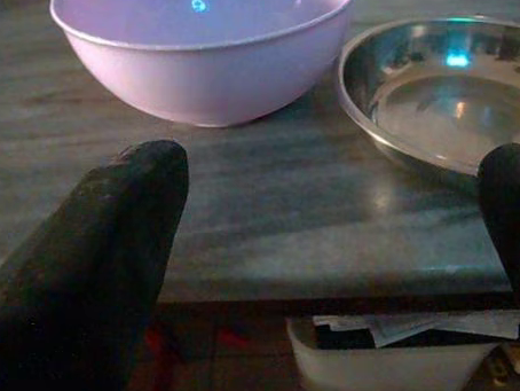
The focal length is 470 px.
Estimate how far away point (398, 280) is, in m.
0.173
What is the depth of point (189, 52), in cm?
17.2
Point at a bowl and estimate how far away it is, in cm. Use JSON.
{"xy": [204, 25], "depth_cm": 28.2}
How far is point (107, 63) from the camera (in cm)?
19.0
